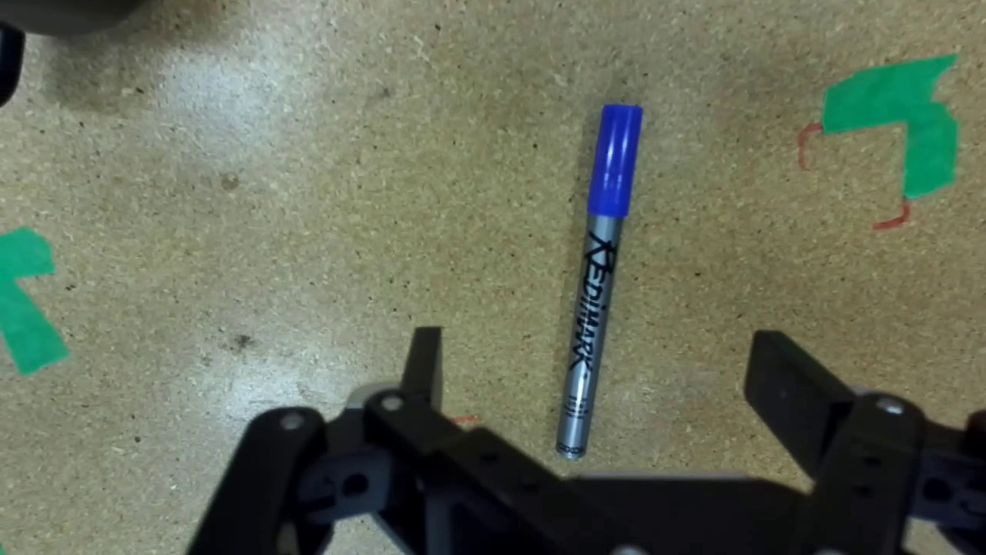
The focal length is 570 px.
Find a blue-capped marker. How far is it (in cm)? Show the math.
Position in the image: (596, 281)
Edge pixels: (571, 459), (622, 105)
Size in pixels = sqrt((622 - 571)**2 + (459 - 105)**2) = 358 px
Physical size ~ 15.4 cm
Depth = focal length * physical size / size in pixels = 570 * 15.4 / 358 = 24.5 cm
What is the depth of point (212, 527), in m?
0.082
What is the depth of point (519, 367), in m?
0.257
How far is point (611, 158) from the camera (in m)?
0.215
